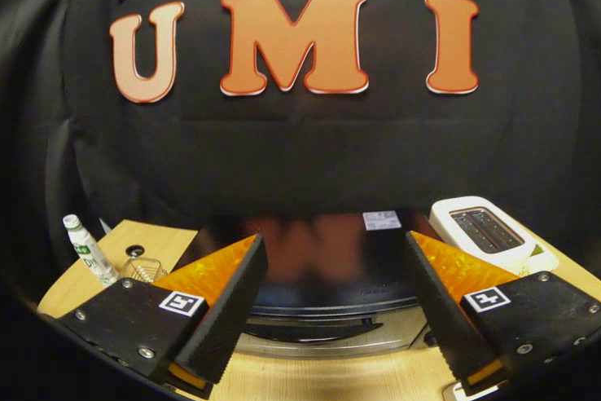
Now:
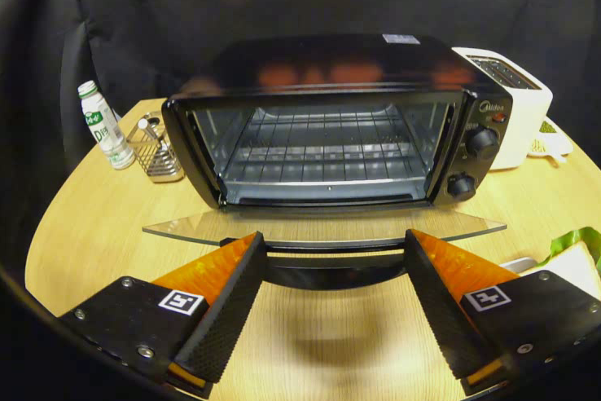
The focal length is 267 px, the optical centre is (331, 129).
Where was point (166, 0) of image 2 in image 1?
[148, 121]
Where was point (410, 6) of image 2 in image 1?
[393, 145]
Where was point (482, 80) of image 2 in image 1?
hidden
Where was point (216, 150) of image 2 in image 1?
hidden
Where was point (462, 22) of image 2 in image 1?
[444, 157]
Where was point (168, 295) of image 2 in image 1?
on the gripper
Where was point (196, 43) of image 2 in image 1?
[177, 173]
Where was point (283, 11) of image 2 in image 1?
[264, 153]
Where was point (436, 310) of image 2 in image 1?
on the gripper
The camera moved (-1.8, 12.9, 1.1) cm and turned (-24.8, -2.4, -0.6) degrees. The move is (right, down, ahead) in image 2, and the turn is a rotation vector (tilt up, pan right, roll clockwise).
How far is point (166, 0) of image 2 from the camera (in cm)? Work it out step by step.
Same point in image 1: (148, 121)
Lens distortion: too large to triangulate
Depth ~ 56.5 cm
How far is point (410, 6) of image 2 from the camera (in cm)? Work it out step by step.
Same point in image 1: (393, 145)
Lens distortion: too large to triangulate
Depth ~ 57.9 cm
